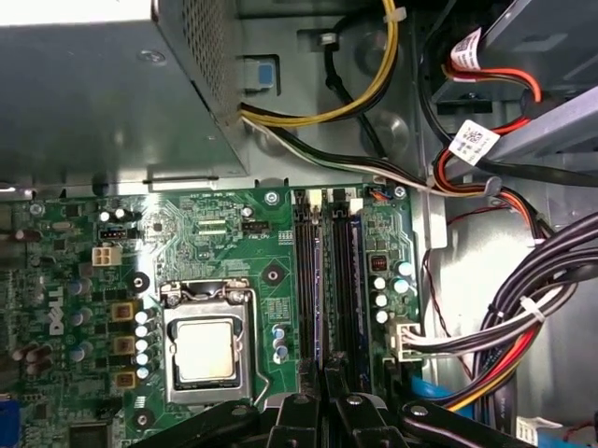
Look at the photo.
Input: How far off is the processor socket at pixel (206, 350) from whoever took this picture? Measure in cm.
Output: 19.8 centimeters.
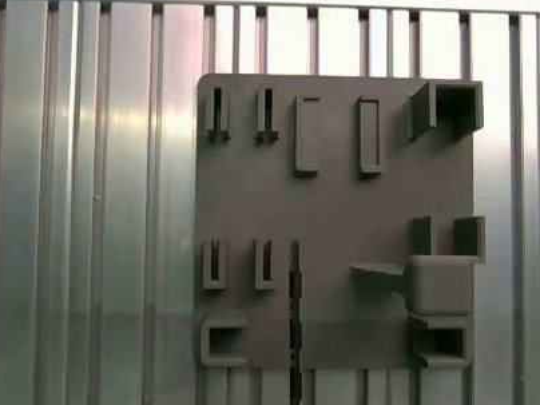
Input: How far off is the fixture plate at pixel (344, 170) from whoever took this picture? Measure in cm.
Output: 39.6 centimeters.
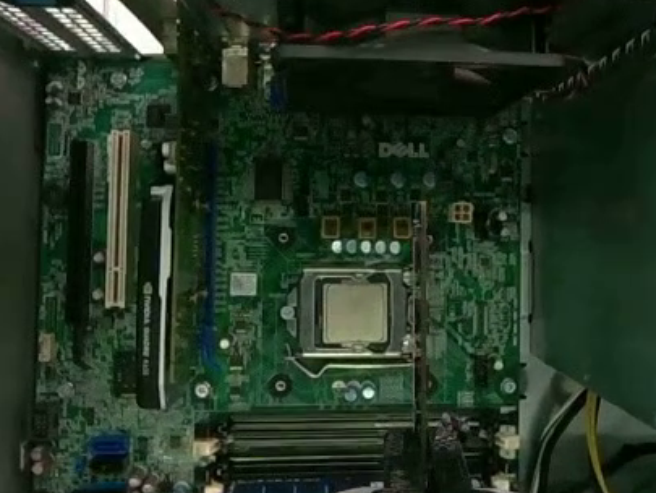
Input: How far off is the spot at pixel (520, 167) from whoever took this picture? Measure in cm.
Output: 33.4 centimeters.
